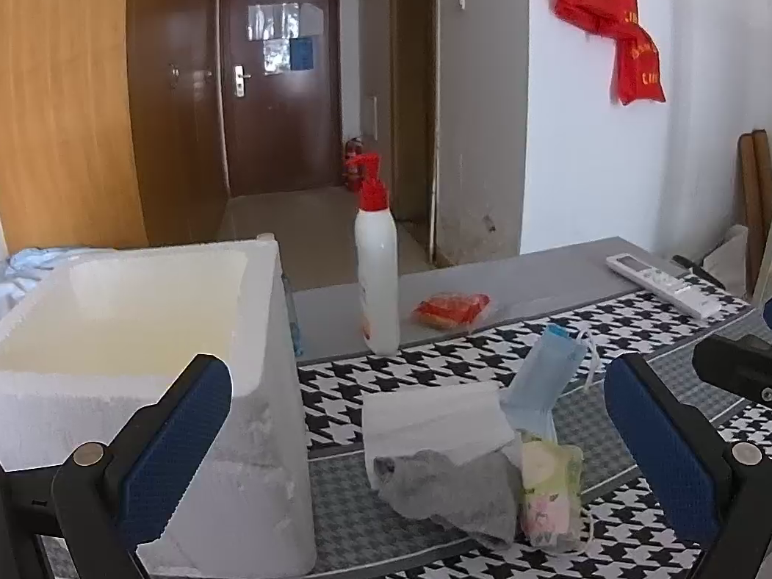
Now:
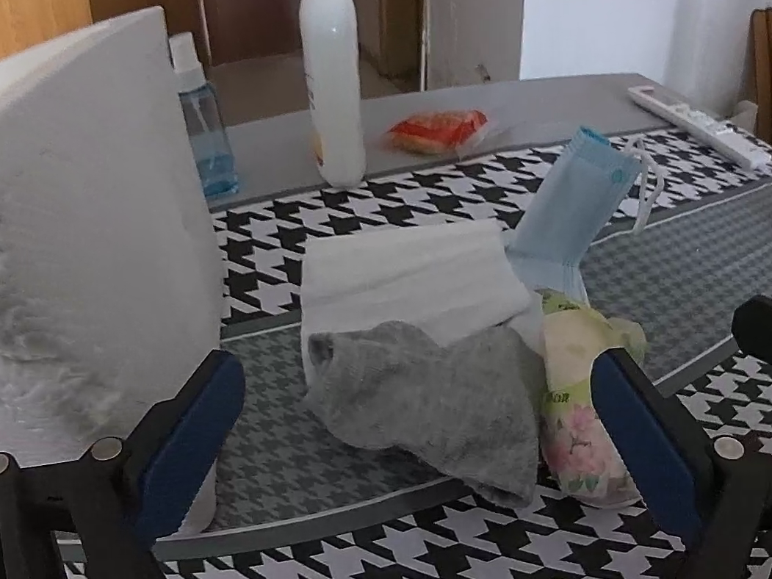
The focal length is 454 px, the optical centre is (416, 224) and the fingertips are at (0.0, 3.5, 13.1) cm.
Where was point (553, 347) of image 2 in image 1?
[526, 463]
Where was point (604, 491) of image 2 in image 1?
[556, 541]
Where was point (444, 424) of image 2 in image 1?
[461, 505]
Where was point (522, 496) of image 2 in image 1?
[506, 541]
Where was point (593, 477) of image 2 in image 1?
[548, 533]
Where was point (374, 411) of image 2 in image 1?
[420, 499]
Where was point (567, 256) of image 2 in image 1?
[542, 406]
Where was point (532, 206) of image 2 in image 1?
[520, 371]
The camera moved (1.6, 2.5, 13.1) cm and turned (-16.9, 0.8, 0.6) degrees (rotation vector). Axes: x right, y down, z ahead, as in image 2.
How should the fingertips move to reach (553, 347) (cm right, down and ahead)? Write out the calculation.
In image 1: (526, 463)
Lens distortion: too large to triangulate
Depth ~ 17.3 cm
Right of the camera ~ 5.6 cm
Down from the camera ~ 4.9 cm
Offset = (right, down, depth) - fingertips = (5.6, 4.9, 17.3) - (0.0, 3.5, 13.1) = (5.6, 1.4, 4.2) cm
Between the fingers? no
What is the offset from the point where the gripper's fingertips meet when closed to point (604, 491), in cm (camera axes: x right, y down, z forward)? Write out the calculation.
In image 1: (556, 541)
Lens distortion: too large to triangulate
Depth ~ 13.0 cm
Right of the camera ~ 6.7 cm
Down from the camera ~ 9.4 cm
Offset = (right, down, depth) - fingertips = (6.7, 9.4, 13.0) - (0.0, 3.5, 13.1) = (6.7, 5.9, -0.1) cm
Between the fingers? no
